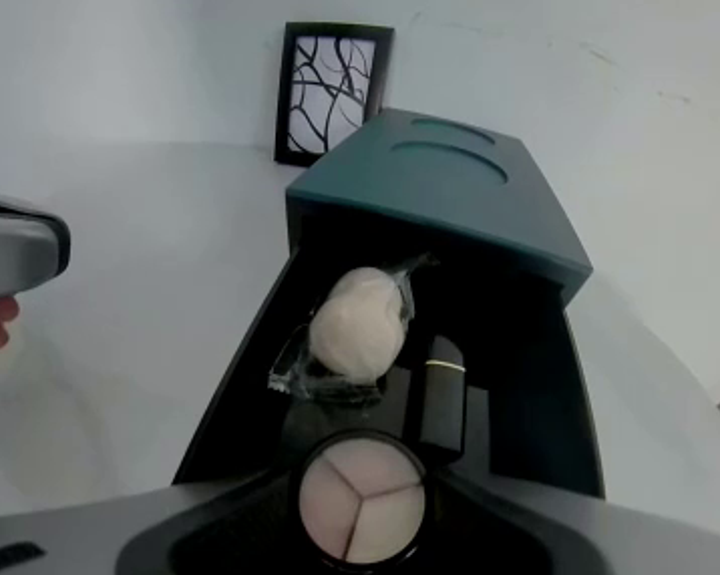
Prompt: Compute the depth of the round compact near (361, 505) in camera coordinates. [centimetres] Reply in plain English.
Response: Judging by eye, the round compact near (361, 505) is 8.5 centimetres from the camera.

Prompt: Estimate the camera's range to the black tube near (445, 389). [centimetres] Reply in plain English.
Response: The distance between the lens and the black tube near (445, 389) is 11.6 centimetres.

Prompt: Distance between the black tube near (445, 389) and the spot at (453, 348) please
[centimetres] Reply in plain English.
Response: The 3D distance between the black tube near (445, 389) and the spot at (453, 348) comes to 2.1 centimetres.

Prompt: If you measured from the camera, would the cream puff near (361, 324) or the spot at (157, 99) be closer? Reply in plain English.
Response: Between the cream puff near (361, 324) and the spot at (157, 99), the one that comes first in depth is the cream puff near (361, 324).

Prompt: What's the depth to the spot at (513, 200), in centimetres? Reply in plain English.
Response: Judging by eye, the spot at (513, 200) is 16.3 centimetres from the camera.

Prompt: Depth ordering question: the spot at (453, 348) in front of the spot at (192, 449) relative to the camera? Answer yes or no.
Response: No

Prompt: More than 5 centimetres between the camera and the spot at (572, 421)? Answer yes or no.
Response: Yes

